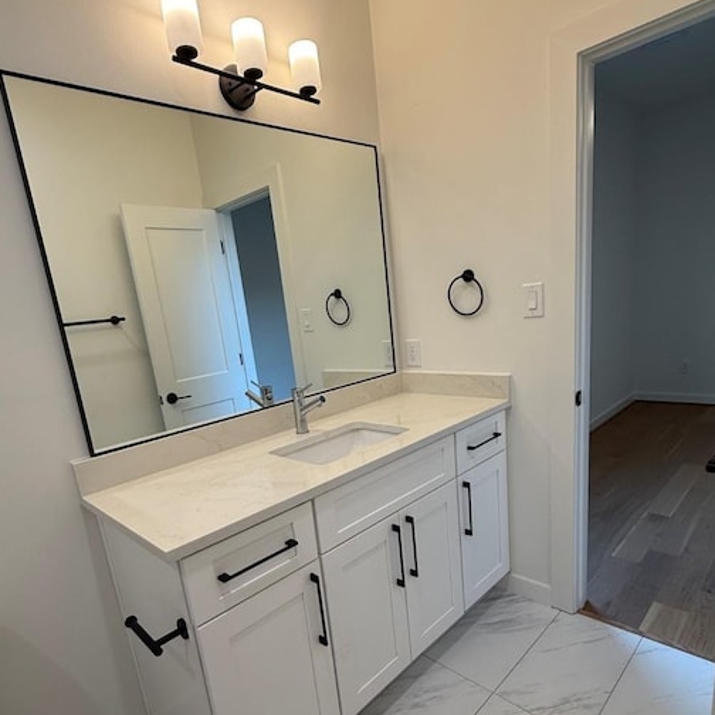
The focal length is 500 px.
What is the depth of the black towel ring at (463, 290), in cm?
194.4
